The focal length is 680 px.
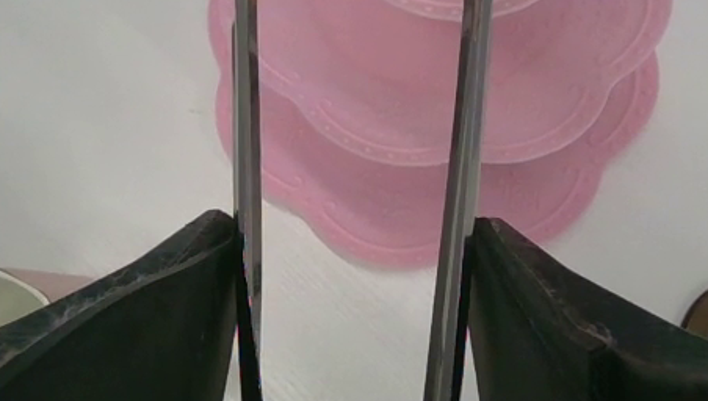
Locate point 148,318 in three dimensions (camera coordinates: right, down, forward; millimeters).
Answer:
(-26, 15, 88)

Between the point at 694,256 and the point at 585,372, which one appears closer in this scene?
the point at 585,372

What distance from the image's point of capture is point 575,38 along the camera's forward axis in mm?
291

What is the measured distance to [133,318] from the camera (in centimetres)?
8.6

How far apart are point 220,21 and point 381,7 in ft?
0.501

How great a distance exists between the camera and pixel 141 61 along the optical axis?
41.9cm

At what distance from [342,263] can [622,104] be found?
0.187 metres

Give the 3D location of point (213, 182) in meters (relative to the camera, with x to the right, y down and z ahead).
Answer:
(-0.084, -0.012, 0.407)

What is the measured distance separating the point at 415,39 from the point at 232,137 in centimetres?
14.9

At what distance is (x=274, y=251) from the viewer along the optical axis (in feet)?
1.313

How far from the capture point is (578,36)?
0.291 m

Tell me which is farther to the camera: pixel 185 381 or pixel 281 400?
pixel 281 400

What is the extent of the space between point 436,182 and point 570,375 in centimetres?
31.6

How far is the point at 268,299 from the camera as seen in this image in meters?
0.397

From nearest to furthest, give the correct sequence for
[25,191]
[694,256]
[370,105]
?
[370,105] < [694,256] < [25,191]

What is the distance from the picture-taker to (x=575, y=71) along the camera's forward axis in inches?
11.25

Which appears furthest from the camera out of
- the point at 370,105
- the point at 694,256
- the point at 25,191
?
the point at 25,191

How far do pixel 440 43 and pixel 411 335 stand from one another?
0.569 ft

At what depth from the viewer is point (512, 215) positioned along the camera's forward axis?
1.263 feet

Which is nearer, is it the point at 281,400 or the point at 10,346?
the point at 10,346

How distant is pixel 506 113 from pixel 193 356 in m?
0.205

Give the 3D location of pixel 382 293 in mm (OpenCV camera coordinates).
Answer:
(17, 52, 394)

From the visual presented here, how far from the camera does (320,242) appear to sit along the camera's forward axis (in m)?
0.399
